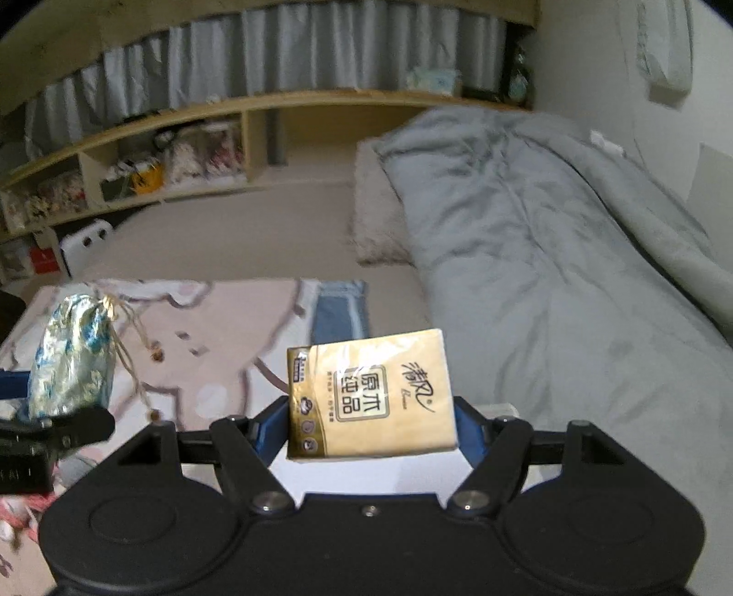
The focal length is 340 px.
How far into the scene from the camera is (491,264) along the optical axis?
1.574 ft

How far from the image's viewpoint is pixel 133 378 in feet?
1.318

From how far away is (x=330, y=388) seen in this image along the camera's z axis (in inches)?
5.03

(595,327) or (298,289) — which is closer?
(595,327)

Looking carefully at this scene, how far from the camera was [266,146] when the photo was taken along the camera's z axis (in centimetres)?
111.2

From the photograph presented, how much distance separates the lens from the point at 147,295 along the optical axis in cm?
55.1

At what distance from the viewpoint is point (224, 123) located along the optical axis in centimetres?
89.9

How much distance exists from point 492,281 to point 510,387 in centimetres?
16.9

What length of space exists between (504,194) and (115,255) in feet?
3.027

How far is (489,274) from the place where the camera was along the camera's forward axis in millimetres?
464

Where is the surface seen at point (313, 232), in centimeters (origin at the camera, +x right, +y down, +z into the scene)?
(-14.9, -20.7, 80.1)

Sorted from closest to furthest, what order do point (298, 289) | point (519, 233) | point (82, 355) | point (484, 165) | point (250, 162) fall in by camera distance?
point (82, 355), point (519, 233), point (298, 289), point (484, 165), point (250, 162)

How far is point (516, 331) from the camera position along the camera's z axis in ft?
1.241

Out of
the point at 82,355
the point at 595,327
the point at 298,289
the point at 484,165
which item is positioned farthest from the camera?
the point at 484,165

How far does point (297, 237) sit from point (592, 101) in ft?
3.176

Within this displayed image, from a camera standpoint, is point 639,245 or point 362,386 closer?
point 362,386

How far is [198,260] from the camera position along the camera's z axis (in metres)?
0.678

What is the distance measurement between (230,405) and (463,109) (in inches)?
30.02

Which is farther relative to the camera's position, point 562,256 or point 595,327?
point 562,256

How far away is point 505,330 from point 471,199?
281 millimetres

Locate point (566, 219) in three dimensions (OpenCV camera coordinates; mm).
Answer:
(312, -159, 472)

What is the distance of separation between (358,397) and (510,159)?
0.679 meters

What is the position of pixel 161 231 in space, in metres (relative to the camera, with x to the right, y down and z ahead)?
(-0.589, -0.237, 0.788)
